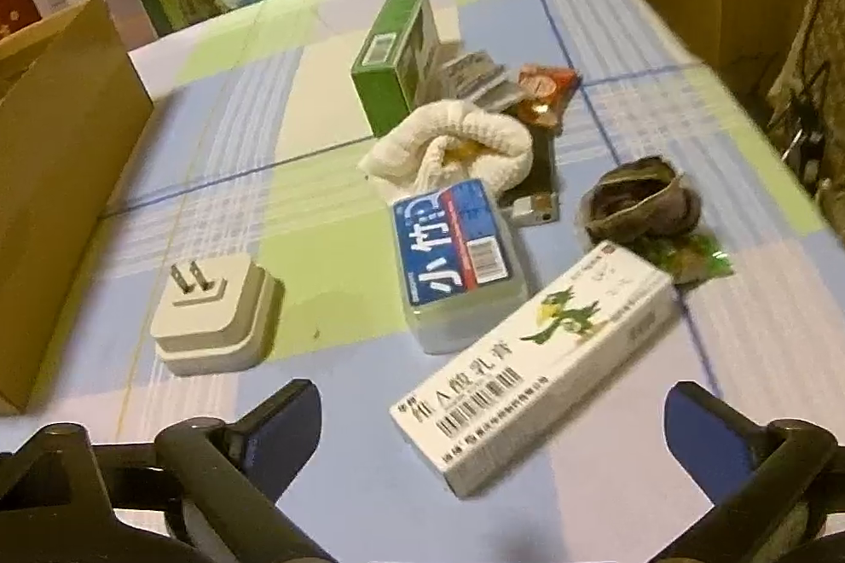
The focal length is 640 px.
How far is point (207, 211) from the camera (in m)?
0.416
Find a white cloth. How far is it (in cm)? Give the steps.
Location: (430, 153)
Opposite edges: (367, 151), (531, 148)
Size in the image = sqrt((531 - 367)^2 + (151 - 148)^2) = 164 px
Physical size ≈ 9.4 cm
Distance from the camera = focal length * physical size / size in the image = 640 * 9.4 / 164 = 36.7 cm
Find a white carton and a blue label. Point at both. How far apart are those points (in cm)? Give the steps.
White carton: at (491, 403), depth ≈ 24.3 cm
Blue label: at (453, 249), depth ≈ 30.0 cm
Offset across the image ≈ 6.1 cm
Depth offset = 30.0 - 24.3 = 5.7 cm
Distance = sqrt(offset across the image^2 + depth offset^2) = sqrt(6.1^2 + 5.7^2) = 8.3 cm
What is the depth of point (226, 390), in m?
0.303
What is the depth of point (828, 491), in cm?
7.7
